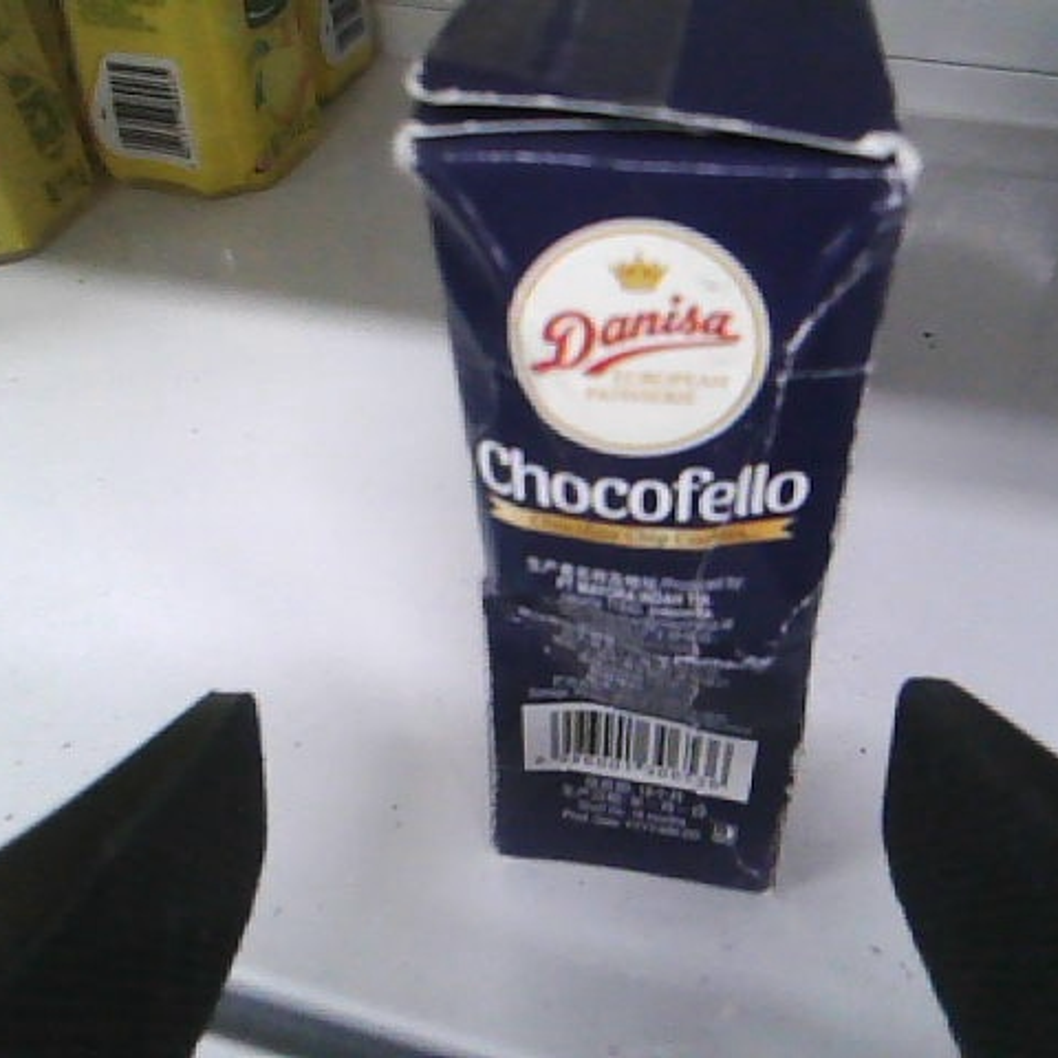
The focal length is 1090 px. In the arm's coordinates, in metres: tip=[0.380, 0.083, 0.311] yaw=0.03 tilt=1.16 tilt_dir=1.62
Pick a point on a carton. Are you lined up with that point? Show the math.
Carton: pixel (668, 181)
Going straight down, the gripper lands at: (579, 968)
Offset right in the picture: about 0.010 m
Offset up in the picture: about 0.018 m
Picture right, in the arm's axes = (cos(yaw), sin(yaw)) = (cos(0.03), sin(0.03)) = (1.000, 0.030)
Picture up, in the arm's axes = (-sin(yaw), cos(yaw)) = (-0.030, 1.000)
Move = offset right * picture right + offset up * picture up = 0.010 * (1.000, 0.030) + 0.018 * (-0.030, 1.000) = (0.009, 0.018) m
Target = tip + move = (0.380, 0.083) + (0.009, 0.018) = (0.389, 0.101) m
Distance to move = sqrt(0.009^2 + 0.018^2) = 0.02012 m
Lined up (within 0.02 m)? 0.02012 >= 0.02, so no
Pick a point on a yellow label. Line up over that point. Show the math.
Yellow label: pixel (199, 87)
Going straight down, the gripper lands at: (579, 968)
Offset right in the picture: about -0.106 m
Offset up in the picture: about 0.236 m
Picture right, in the arm's axes = (cos(yaw), sin(yaw)) = (cos(0.03), sin(0.03)) = (1.000, 0.030)
Picture up, in the arm's axes = (-sin(yaw), cos(yaw)) = (-0.030, 1.000)
Move = offset right * picture right + offset up * picture up = -0.106 * (1.000, 0.030) + 0.236 * (-0.030, 1.000) = (-0.113, 0.233) m
Target = tip + move = (0.380, 0.083) + (-0.113, 0.233) = (0.267, 0.316) m
Distance to move = sqrt((-0.113)^2 + 0.233^2) = 0.259 m
Lined up already (within 0.02 m)? 0.259 >= 0.02, so no
